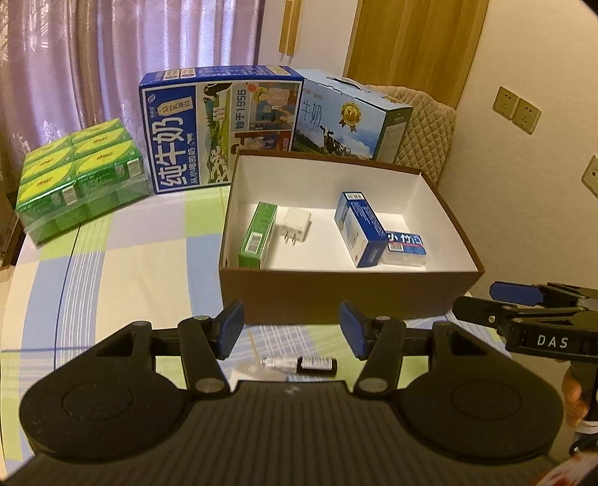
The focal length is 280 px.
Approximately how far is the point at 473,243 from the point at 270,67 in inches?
35.04

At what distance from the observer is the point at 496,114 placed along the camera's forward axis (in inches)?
26.26

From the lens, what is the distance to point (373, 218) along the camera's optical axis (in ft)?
1.430

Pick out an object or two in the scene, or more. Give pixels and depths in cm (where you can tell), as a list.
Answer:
- blue carton [360,234]: 41.7 cm
- brown box [336,295]
- small clear-blue case [405,245]
- green carton [258,234]: 39.0 cm
- small dark bottle [315,364]: 30.4 cm
- checked tablecloth [130,269]: 38.0 cm

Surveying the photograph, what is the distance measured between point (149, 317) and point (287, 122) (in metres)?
0.404

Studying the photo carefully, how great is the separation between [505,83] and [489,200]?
411 mm

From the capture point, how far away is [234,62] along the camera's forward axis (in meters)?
1.201

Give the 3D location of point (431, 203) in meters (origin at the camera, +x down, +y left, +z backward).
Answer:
(-0.063, -0.249, -0.452)

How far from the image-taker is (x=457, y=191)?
899mm

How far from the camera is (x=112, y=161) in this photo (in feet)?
1.334

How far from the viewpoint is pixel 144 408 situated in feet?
0.154

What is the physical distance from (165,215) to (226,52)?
1.131 metres

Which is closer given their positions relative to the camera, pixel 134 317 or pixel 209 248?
pixel 134 317

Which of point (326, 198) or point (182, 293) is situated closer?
point (182, 293)

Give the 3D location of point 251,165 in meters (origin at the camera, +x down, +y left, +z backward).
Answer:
(-0.122, 0.068, -0.456)

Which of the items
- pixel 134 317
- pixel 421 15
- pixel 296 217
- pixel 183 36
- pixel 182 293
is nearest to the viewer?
pixel 134 317

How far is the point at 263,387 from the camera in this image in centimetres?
5.9

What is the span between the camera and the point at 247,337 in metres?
0.341
